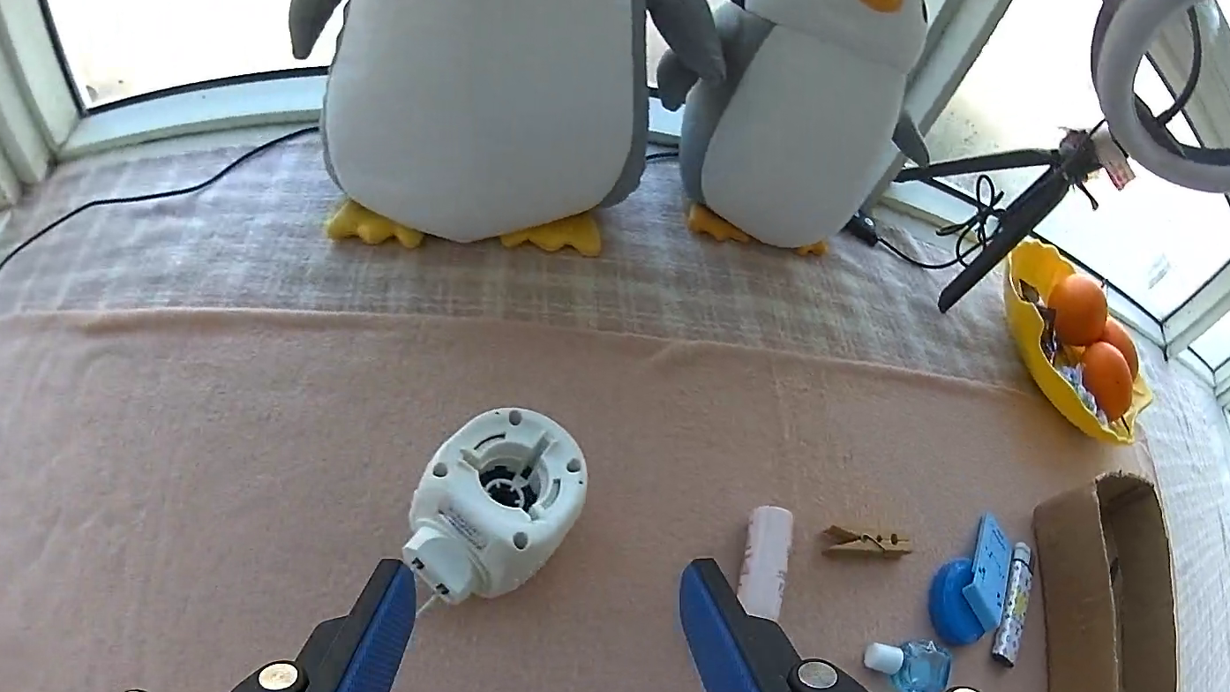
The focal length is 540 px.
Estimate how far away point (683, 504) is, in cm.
23.5
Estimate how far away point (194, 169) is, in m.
0.287
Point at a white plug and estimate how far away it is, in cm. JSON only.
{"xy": [502, 492], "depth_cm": 18.3}
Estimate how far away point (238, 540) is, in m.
0.199
